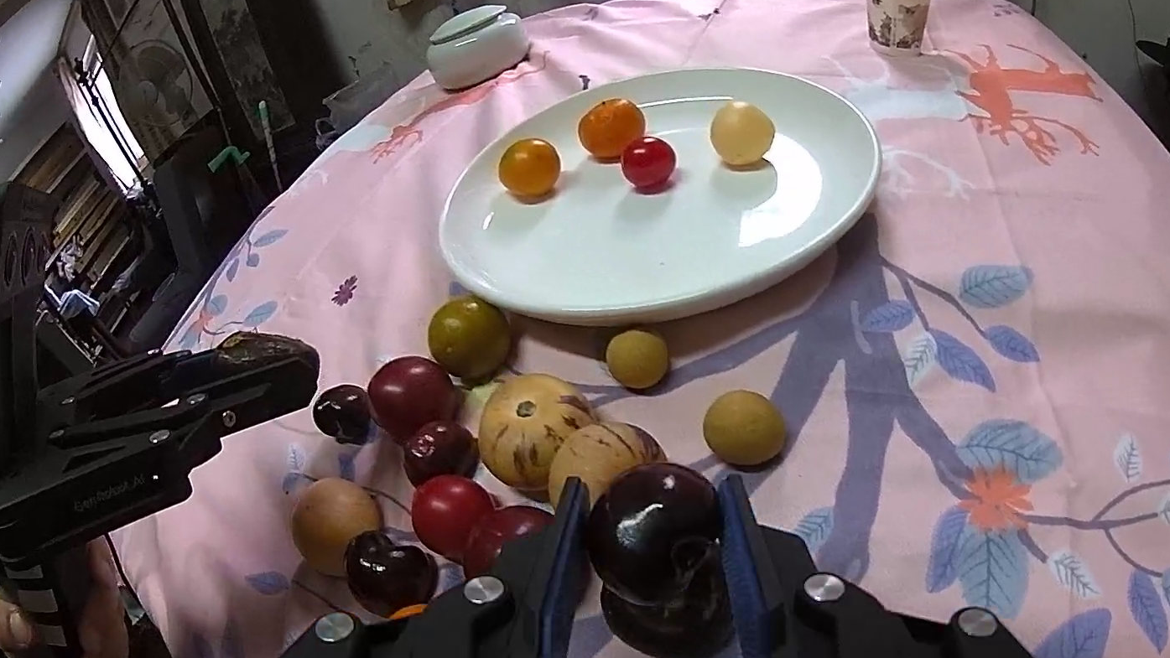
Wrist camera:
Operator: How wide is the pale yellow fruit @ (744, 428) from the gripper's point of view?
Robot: roughly 0.029 metres
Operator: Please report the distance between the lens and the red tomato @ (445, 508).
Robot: roughly 0.171 metres
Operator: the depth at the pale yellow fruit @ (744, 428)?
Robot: roughly 0.174 metres
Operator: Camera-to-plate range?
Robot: roughly 0.271 metres
